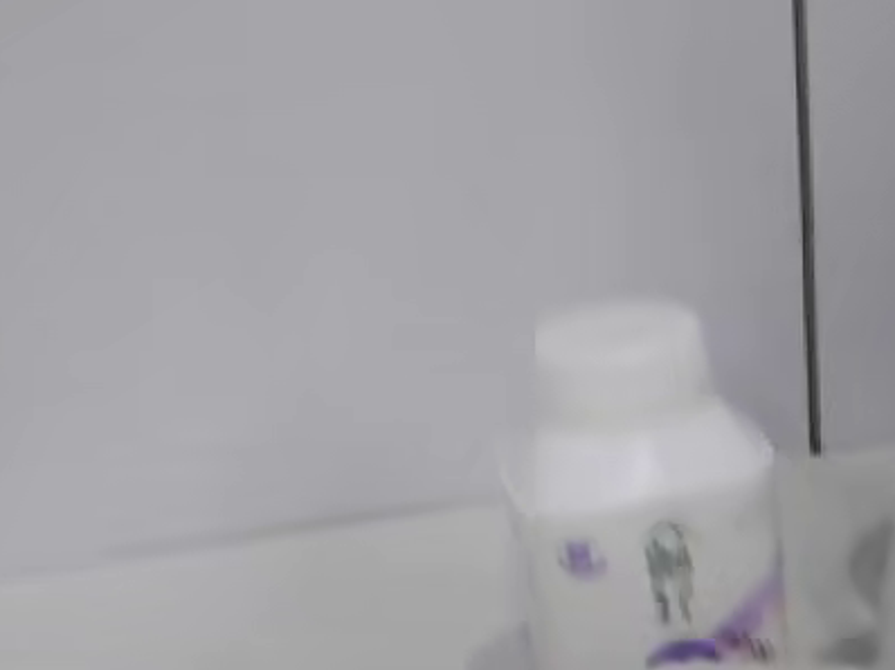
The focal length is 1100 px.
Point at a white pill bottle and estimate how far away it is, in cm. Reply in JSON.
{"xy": [637, 475], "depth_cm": 21.9}
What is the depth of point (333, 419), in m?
0.41
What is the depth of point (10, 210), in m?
0.37
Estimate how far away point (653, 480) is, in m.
0.22
